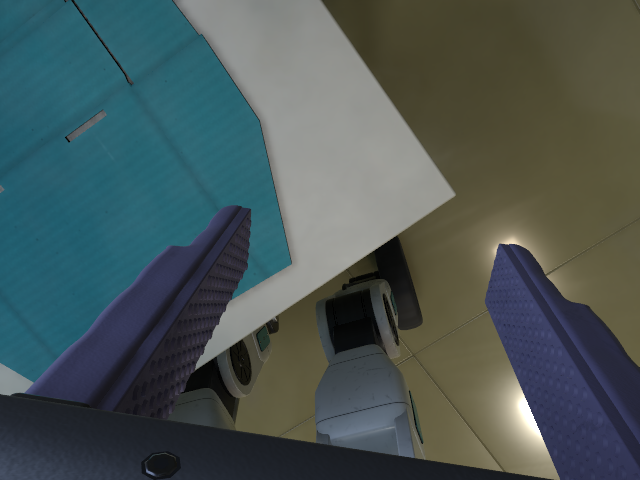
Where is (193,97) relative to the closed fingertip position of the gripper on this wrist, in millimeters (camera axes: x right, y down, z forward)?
(-107, -105, 189)

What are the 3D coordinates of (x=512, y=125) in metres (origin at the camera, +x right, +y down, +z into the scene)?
(0.414, -0.247, 1.218)

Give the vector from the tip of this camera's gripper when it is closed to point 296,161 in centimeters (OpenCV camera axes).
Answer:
(-3.5, -6.3, 20.2)

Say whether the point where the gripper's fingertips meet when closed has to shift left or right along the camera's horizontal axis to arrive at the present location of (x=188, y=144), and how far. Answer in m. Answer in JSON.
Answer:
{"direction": "left", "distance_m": 0.113}

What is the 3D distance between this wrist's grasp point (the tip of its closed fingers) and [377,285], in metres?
0.69

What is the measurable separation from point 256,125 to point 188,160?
57mm

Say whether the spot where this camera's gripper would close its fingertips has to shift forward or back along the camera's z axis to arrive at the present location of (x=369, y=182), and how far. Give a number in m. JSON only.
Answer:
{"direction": "forward", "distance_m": 0.204}

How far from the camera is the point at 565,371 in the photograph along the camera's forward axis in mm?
131

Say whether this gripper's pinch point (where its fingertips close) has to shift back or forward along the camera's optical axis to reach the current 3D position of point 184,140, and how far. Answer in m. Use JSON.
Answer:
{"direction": "forward", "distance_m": 0.199}

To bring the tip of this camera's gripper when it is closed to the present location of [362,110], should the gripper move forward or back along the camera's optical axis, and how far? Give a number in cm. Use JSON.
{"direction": "forward", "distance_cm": 18.8}

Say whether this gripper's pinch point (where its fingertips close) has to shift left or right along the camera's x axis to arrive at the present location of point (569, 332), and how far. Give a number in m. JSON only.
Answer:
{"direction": "right", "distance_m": 0.044}

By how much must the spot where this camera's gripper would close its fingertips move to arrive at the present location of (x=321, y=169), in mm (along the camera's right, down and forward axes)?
(-17, -57, 203)

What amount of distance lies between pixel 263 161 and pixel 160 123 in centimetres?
7.8

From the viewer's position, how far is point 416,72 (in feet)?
3.92

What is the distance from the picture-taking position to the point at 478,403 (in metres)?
1.45

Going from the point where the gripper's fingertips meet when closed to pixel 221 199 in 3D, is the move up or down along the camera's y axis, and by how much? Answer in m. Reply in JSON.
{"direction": "up", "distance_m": 0.036}

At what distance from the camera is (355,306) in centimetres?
86.9

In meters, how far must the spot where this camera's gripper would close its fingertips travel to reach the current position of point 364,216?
0.21

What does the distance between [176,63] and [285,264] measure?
164 millimetres

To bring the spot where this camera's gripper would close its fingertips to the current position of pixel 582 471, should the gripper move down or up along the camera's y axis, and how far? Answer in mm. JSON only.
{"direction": "down", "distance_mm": 42}
